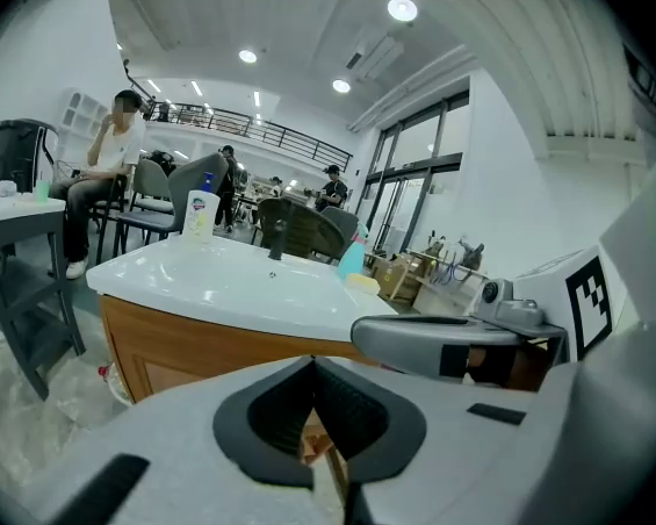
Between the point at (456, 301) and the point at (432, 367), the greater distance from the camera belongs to the point at (456, 301).
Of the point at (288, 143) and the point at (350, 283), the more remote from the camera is the point at (288, 143).
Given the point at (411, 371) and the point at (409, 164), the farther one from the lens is the point at (409, 164).
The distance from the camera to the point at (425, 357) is 86 mm.
